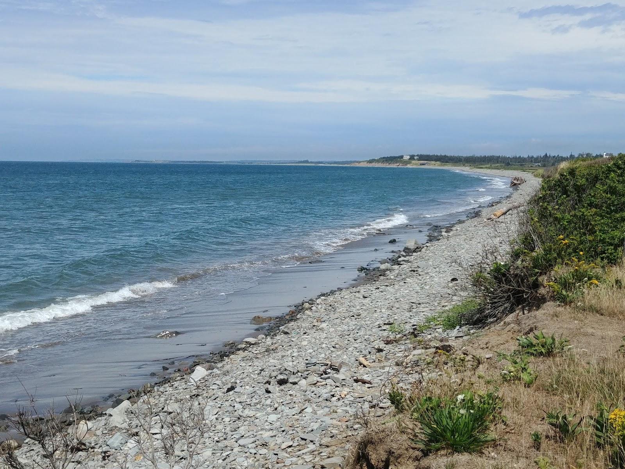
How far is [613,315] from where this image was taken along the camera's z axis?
732 cm

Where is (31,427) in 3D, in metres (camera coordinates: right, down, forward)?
(-2.60, 1.79, 4.69)

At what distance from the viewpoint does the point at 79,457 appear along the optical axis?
6590mm

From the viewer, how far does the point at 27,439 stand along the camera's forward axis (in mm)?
7676

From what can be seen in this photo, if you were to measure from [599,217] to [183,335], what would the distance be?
34.4 ft

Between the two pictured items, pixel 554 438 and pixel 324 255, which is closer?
pixel 554 438

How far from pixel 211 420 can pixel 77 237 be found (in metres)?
23.8

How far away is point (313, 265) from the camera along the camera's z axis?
2128 cm

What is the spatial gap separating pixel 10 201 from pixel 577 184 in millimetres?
47620

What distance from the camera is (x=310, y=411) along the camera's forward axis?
6.62 metres

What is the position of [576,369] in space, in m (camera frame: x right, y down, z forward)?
(2.80, 1.44, 5.38)

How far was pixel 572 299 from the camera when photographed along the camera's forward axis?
7887 millimetres

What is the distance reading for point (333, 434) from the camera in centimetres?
576

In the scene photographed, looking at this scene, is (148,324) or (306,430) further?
(148,324)

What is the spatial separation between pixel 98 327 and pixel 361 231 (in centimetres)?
2056

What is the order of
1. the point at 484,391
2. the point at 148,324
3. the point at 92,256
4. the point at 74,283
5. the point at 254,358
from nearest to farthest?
the point at 484,391 → the point at 254,358 → the point at 148,324 → the point at 74,283 → the point at 92,256

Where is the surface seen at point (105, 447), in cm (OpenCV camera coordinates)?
(-285, 294, 699)

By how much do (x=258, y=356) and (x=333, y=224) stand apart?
2558 cm

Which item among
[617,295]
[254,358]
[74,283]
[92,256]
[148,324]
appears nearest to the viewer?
[617,295]

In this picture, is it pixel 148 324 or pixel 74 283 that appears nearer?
pixel 148 324

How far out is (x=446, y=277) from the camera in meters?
15.0

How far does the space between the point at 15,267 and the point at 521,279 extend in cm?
1872

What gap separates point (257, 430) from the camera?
254 inches
